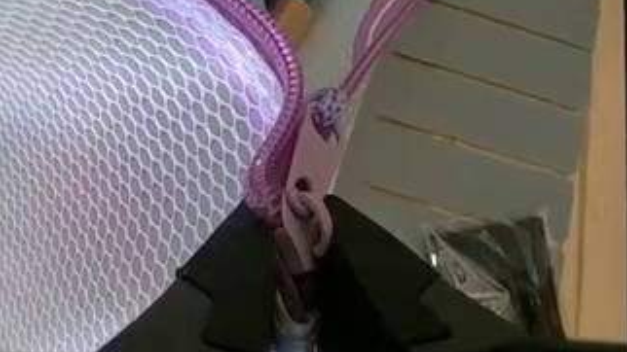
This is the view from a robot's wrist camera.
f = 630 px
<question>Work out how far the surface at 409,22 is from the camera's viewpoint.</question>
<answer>~31.1 centimetres</answer>
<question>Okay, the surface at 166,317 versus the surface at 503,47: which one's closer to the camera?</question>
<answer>the surface at 166,317</answer>
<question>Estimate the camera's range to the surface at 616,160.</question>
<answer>~33.4 centimetres</answer>
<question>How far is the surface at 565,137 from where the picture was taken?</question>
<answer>~32.8 centimetres</answer>
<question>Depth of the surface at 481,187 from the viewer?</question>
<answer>~31.2 centimetres</answer>
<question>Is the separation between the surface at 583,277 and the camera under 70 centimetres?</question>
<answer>yes</answer>
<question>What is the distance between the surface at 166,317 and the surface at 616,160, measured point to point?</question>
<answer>~31.6 centimetres</answer>
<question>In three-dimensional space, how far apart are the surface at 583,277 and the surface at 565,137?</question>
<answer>~6.7 centimetres</answer>
